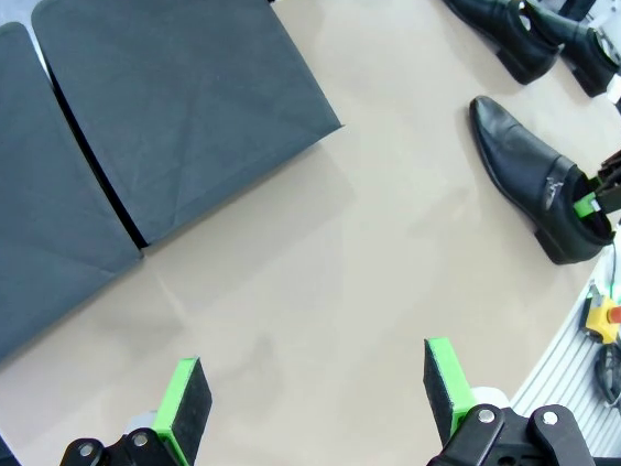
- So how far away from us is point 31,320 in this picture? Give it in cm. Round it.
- 25 centimetres
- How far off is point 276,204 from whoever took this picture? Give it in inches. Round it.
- 16 inches
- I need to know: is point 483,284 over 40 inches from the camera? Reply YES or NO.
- NO
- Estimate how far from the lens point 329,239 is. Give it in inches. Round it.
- 16 inches
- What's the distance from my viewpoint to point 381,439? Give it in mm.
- 377 millimetres
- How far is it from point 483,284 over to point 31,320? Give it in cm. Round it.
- 48 centimetres
